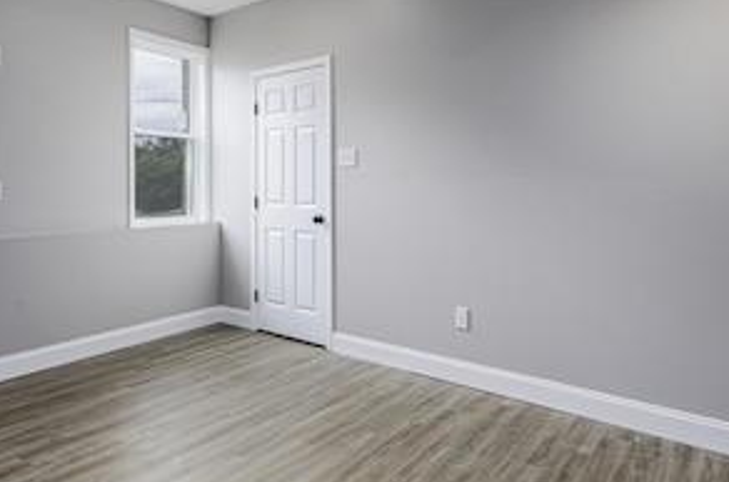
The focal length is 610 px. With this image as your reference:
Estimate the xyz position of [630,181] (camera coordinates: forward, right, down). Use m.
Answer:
(3.44, 1.34, -0.33)

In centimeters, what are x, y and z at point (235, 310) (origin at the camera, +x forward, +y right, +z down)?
(527, -116, 59)

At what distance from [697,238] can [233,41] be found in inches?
145

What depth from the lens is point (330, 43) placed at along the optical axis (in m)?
4.48

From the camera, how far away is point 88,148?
433 centimetres

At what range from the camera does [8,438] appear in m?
2.90

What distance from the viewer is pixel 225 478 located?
2.66 metres

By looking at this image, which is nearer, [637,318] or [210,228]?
[637,318]

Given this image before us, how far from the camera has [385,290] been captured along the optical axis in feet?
14.3

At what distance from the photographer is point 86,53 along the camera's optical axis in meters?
4.22

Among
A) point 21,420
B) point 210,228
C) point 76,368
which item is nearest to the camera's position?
point 21,420

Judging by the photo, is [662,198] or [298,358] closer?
[662,198]

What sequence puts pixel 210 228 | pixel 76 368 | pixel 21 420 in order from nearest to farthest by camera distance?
1. pixel 21 420
2. pixel 76 368
3. pixel 210 228

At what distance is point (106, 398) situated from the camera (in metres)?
3.48

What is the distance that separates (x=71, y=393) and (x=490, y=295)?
2614mm

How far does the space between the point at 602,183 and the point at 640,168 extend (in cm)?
19

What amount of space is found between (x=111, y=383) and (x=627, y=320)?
9.85ft

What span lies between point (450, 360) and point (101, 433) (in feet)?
7.10

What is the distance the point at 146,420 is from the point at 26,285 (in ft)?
4.59

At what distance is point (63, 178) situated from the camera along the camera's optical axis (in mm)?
4176

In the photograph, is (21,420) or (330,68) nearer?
(21,420)

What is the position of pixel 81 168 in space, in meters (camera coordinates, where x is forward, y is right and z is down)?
(4.29, -2.15, -0.55)

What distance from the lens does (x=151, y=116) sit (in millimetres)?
4866
